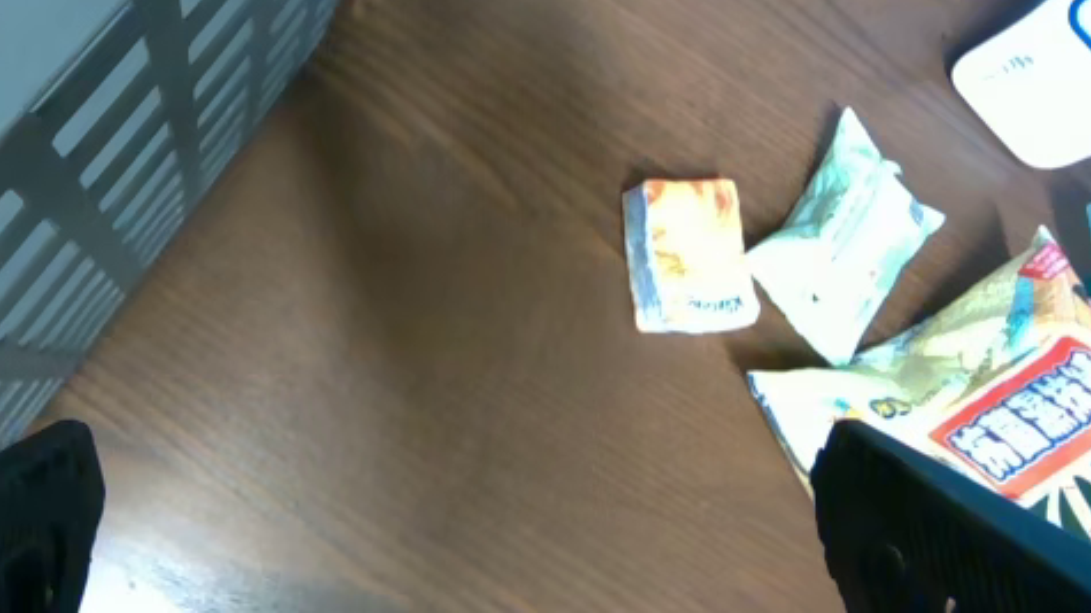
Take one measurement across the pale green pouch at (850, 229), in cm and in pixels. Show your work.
True size ≈ 10.1 cm
Edges: (789, 321), (894, 164)
Size in the image = √((894 − 789)² + (321 − 164)²) = 189 px
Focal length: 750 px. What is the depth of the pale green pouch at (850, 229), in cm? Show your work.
Distance = focal length × true size / size in the image = 750 × 10.1 / 189 = 40.1 cm
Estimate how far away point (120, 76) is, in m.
0.141
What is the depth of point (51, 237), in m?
0.154
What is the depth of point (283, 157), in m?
0.361
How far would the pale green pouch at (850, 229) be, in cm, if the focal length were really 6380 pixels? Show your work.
Distance = focal length × true size / size in the image = 6380 × 10.1 / 189 = 340.9 cm
